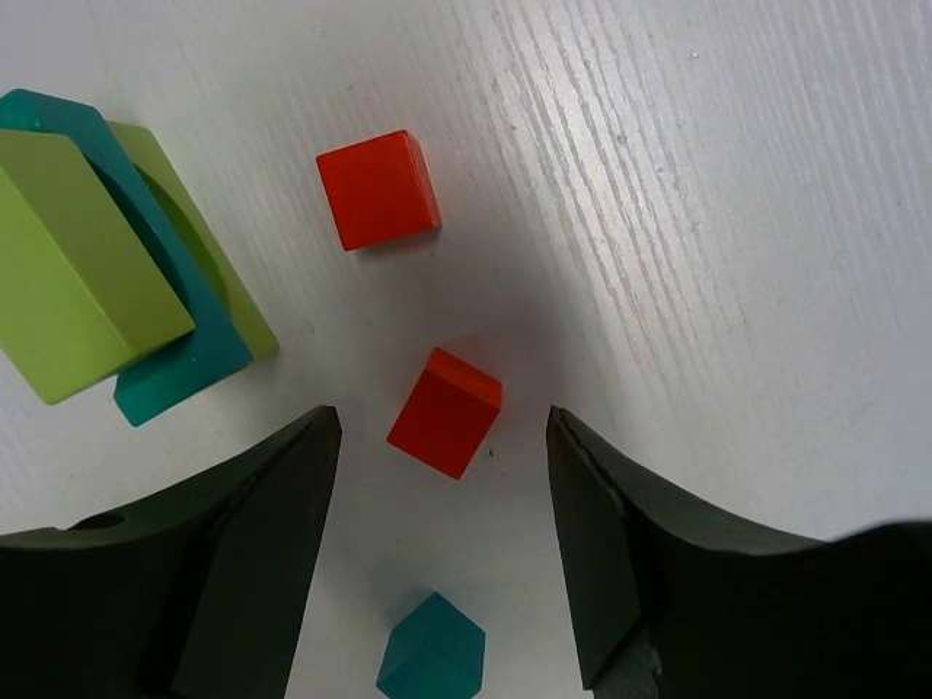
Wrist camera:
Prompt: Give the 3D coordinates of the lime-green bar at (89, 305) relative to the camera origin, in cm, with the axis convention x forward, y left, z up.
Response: (11.2, 7.5, 1.1)

